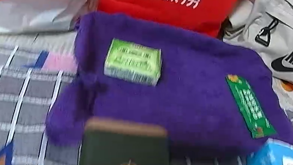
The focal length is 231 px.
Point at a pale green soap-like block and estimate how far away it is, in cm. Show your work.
Location: (133, 61)
Edges: (106, 55), (161, 70)
Apparent size = √((161 - 106)² + (70 - 55)²) = 57 px
Physical size ≈ 7.5 cm
Distance from the camera = focal length · physical size / apparent size = 231 · 7.5 / 57 = 30.4 cm
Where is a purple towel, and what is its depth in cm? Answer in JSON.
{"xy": [175, 92], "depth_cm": 32.5}
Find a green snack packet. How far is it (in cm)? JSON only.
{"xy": [251, 106], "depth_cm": 34.5}
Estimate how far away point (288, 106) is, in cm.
39.2
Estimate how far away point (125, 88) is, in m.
0.31
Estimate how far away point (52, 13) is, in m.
0.30
